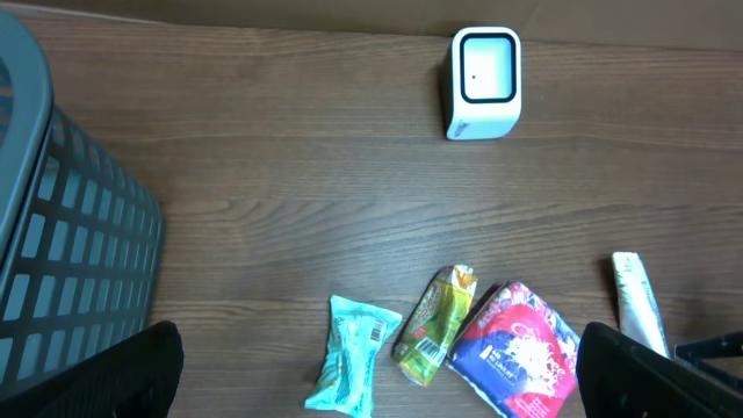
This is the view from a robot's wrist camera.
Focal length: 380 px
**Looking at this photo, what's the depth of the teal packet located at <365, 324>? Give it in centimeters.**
43.1 centimeters

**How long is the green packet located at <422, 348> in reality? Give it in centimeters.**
13.6 centimeters

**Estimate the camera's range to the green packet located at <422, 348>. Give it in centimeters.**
40.5 centimeters

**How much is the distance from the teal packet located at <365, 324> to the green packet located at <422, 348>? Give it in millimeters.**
70 millimeters

